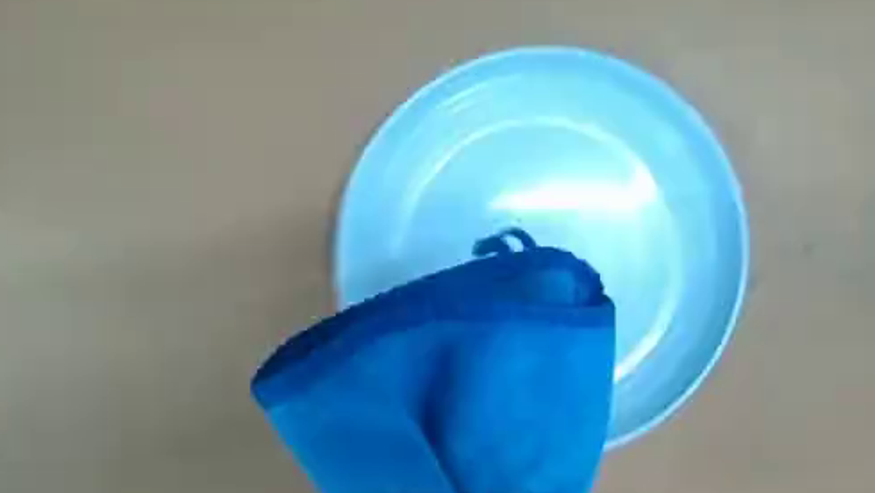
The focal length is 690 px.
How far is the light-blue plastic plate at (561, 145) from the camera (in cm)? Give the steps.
Physical span ~ 19.4 cm
Edges: (379, 129), (737, 316)
Span in pixels = sqrt((737 - 379)**2 + (316 - 129)**2) = 404 px
Distance = focal length * physical span / span in pixels = 690 * 19.4 / 404 = 33.1 cm
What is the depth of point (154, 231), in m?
0.345
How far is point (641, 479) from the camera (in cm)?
37.8
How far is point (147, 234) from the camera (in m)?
0.345
